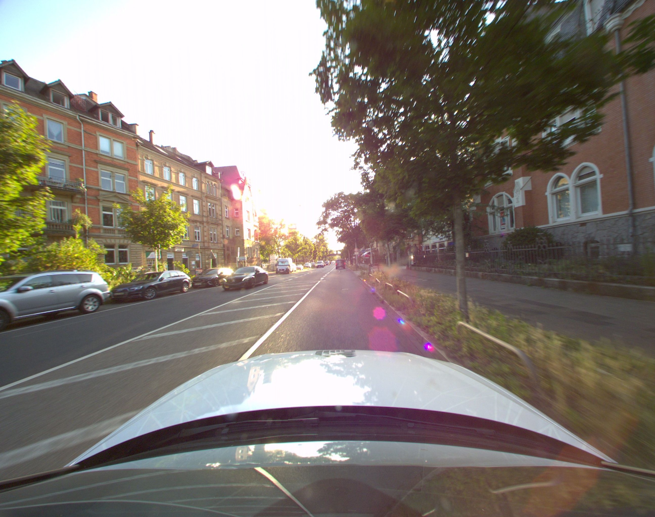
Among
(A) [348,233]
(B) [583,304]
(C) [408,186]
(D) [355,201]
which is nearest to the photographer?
(C) [408,186]

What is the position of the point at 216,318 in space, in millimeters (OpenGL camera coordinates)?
(-3295, -1725, -6966)

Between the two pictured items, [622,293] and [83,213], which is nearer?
[622,293]

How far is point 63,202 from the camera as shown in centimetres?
2265

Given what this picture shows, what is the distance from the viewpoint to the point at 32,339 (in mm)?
5845

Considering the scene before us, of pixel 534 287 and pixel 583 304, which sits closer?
pixel 583 304

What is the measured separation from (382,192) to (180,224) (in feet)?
53.1

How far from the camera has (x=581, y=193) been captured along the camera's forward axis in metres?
12.8

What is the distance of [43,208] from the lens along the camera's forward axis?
976 cm

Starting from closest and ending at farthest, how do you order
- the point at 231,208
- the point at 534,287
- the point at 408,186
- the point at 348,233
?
the point at 408,186 → the point at 534,287 → the point at 348,233 → the point at 231,208

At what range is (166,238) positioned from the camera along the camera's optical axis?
656 inches

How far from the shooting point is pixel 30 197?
9.29 m

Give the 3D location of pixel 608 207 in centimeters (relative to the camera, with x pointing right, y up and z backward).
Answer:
(1264, 226, -1122)

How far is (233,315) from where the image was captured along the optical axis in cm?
727

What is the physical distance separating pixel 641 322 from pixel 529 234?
11.7 meters

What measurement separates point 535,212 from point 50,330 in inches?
892

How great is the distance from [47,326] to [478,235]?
2577 centimetres

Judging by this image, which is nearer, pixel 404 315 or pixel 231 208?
pixel 404 315

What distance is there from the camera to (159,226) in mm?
16253

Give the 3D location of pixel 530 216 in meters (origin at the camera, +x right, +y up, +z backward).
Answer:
(12.55, 2.52, -15.48)

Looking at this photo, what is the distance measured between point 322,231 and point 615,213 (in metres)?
32.9

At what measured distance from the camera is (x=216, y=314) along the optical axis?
7.53 metres

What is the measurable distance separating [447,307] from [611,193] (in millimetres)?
11755
